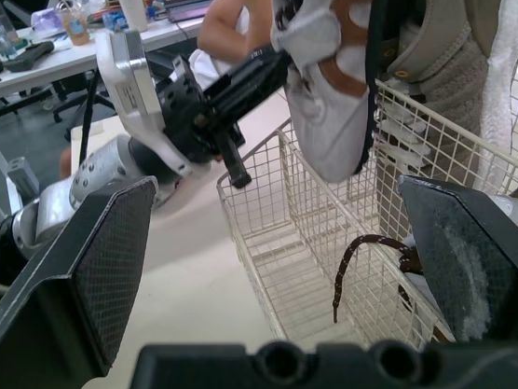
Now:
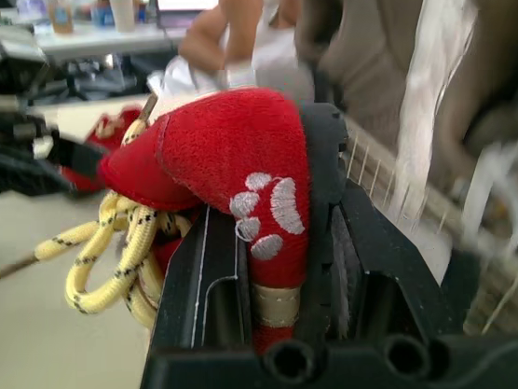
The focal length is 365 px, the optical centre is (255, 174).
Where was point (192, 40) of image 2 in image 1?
[209, 30]
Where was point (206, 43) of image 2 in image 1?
[224, 31]
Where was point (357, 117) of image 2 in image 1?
[439, 107]
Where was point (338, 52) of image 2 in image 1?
[417, 48]
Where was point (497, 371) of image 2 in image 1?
on the gripper
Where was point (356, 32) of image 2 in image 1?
[436, 26]
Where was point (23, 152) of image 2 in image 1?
hidden
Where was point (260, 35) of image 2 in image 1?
hidden
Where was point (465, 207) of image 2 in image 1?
out of view
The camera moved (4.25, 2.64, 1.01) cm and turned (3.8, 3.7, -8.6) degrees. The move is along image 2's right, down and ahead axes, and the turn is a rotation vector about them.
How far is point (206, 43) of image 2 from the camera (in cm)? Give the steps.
In image 1: (224, 31)
Lens distortion: small
Without the rotation = (224, 31) rotated by (-3.8, -3.7, 8.6) degrees = (221, 53)
Shift in x = 221 - 206 = 15 px
Pixels from centre = 221 - 255 = -34 px
Depth = (focal length × move right - pixels from centre × move ahead) / shift = (365 × 4.25 - (-34) × 1.01) / 15 = (1551.25 - (-34.34)) / 15 = 1585.59 / 15 = 105.7 cm
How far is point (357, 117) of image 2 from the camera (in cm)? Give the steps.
In image 1: (439, 107)
Lens distortion: small
Without the rotation = (439, 107) rotated by (-3.8, -3.7, 8.6) degrees = (415, 159)
Shift in x = 415 - 357 = 58 px
Pixels from centre = 415 - 255 = 160 px
Depth = (focal length × move right - pixels from centre × move ahead) / shift = (365 × 4.25 - 160 × 1.01) / 58 = (1551.25 - 161.6) / 58 = 1389.65 / 58 = 24.0 cm
